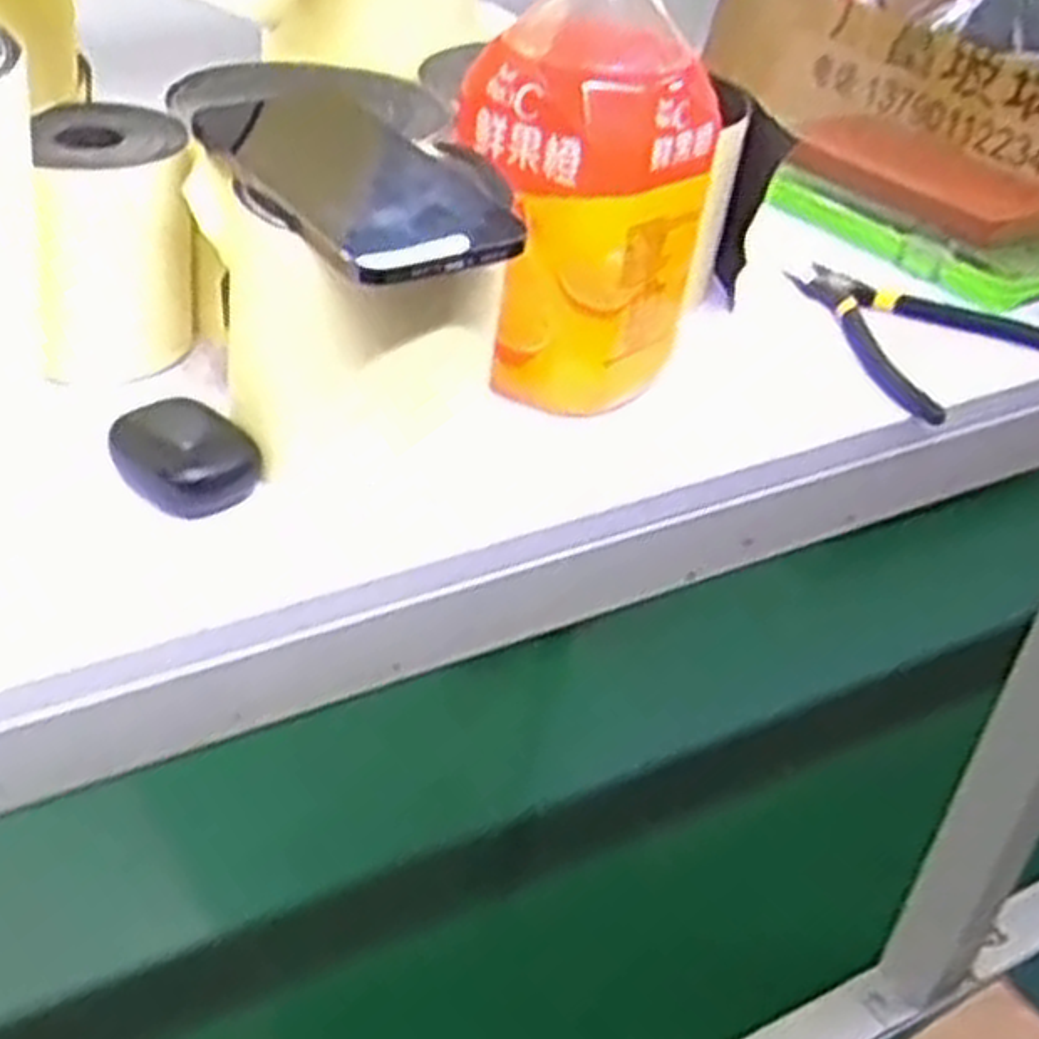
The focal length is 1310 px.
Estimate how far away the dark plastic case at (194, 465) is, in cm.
52.0
